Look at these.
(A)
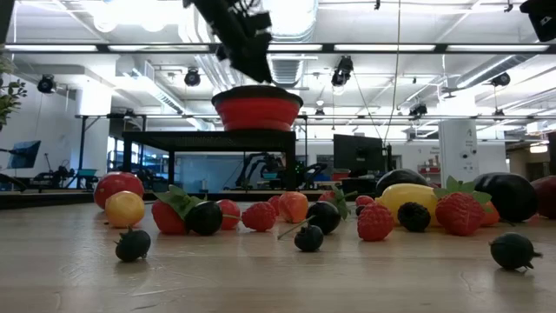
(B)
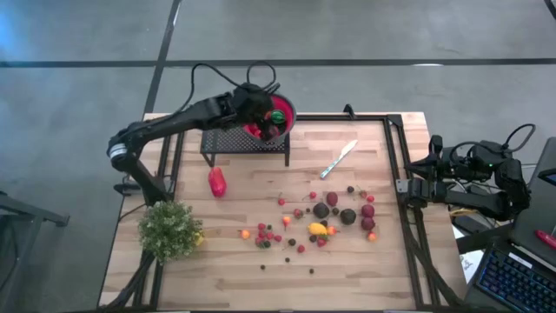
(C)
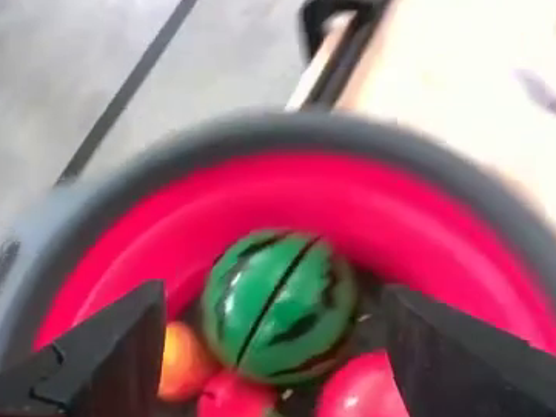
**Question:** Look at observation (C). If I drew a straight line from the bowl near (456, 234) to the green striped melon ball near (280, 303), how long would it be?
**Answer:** 6.4 cm

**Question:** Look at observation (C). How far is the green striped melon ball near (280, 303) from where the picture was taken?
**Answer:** 17.7 cm

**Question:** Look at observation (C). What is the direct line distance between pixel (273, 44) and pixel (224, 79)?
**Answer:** 20.4 cm

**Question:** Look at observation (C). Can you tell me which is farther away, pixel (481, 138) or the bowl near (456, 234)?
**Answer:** pixel (481, 138)

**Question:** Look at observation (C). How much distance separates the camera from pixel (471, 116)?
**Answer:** 41.5 cm

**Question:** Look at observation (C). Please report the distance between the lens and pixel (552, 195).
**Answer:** 37.0 cm

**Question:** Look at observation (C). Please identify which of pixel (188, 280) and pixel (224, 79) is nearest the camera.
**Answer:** pixel (188, 280)

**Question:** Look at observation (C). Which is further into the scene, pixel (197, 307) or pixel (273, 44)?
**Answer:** pixel (273, 44)

